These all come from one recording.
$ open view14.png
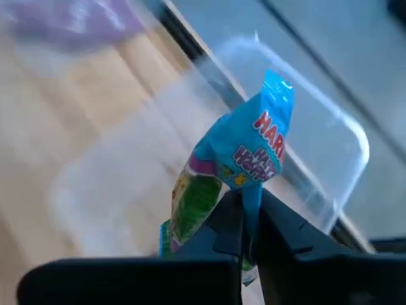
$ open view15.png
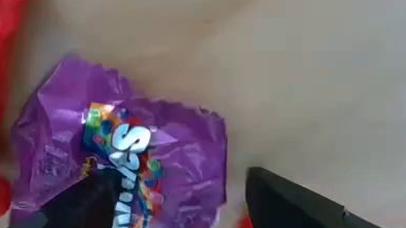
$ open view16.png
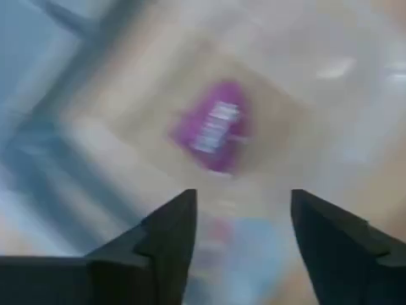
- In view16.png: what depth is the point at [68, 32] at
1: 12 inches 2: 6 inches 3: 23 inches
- 1
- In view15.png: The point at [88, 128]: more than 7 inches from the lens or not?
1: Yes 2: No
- 2
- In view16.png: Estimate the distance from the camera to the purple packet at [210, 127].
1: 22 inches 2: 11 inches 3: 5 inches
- 2
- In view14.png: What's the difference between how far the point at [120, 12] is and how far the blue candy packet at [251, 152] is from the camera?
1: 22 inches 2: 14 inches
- 2
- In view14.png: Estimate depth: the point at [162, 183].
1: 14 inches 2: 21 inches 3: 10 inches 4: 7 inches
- 1
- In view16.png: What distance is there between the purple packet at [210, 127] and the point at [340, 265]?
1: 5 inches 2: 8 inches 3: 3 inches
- 2
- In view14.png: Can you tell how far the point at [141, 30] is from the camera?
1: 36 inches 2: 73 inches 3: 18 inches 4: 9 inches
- 3
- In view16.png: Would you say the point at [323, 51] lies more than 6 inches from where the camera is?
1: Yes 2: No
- 1
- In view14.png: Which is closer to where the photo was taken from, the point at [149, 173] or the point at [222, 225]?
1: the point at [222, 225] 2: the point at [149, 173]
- 1
